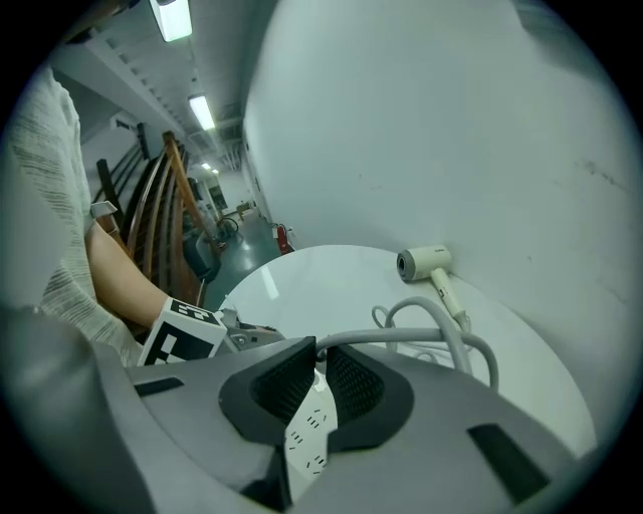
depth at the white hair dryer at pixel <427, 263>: 11.4 inches
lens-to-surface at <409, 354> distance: 8.1 inches
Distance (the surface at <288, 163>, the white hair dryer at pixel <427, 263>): 42.1 inches
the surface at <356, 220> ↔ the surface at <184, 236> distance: 78.9 inches
